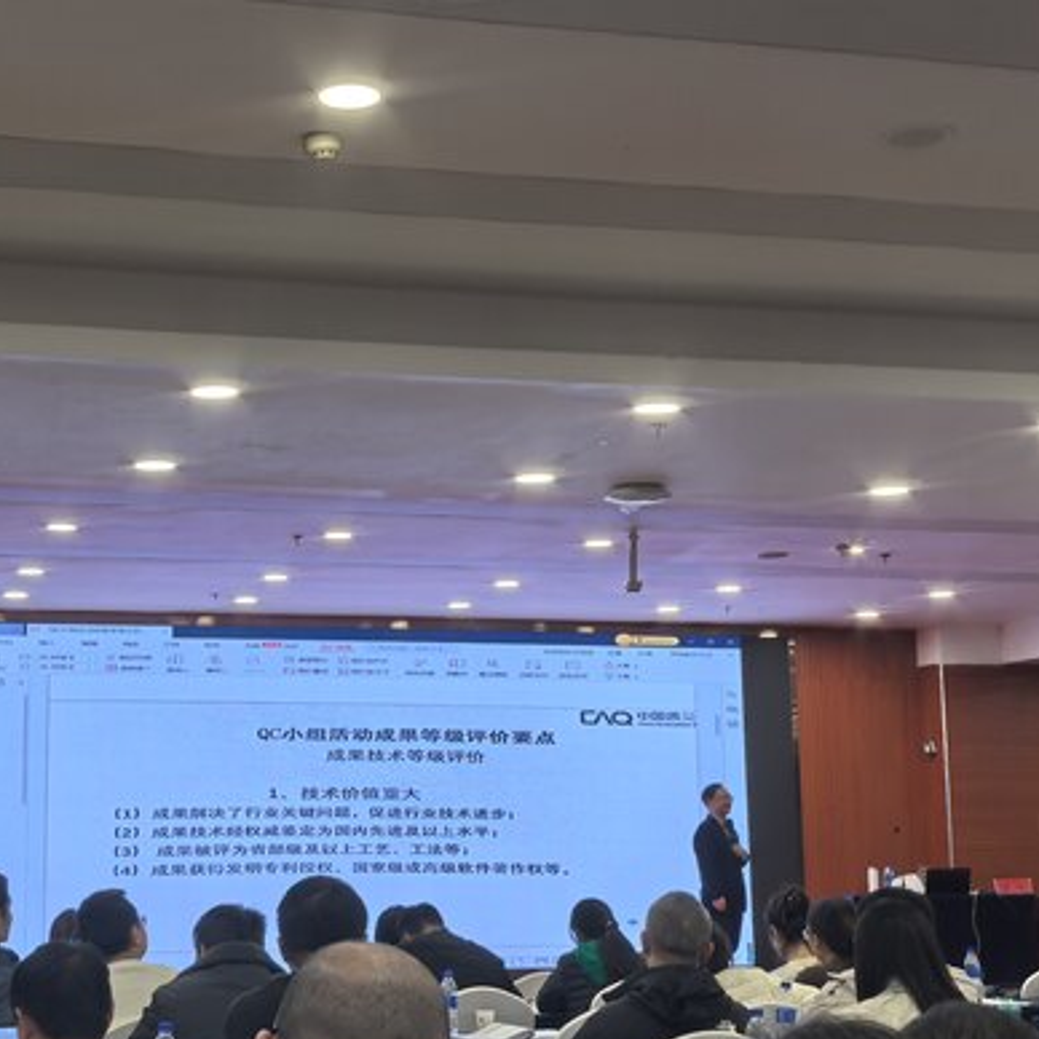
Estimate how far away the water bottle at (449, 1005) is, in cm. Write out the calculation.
Opposite edges: (446, 970), (457, 1032)
True size ≈ 22.9 cm
Size in pixels = √((457 - 446)² + (1032 - 970)²) = 63 px
Focal length ≈ 2080 px
Depth = focal length · true size / size in pixels = 2080 · 22.9 / 63 = 756.1 cm
